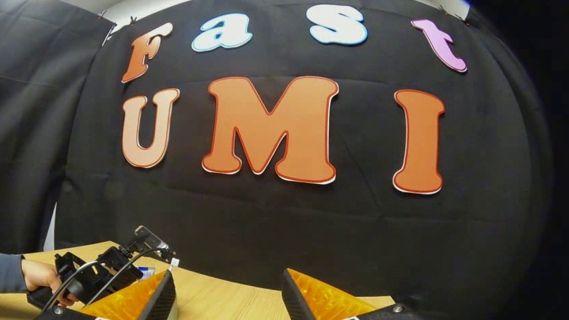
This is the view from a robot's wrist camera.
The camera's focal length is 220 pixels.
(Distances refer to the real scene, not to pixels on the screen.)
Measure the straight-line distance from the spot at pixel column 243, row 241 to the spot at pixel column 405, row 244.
0.433 m
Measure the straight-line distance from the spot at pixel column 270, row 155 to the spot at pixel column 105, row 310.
0.491 m
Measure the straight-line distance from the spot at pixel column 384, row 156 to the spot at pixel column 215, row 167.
0.433 m
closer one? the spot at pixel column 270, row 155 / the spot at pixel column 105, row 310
the spot at pixel column 105, row 310
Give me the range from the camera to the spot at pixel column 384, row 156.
0.480 m
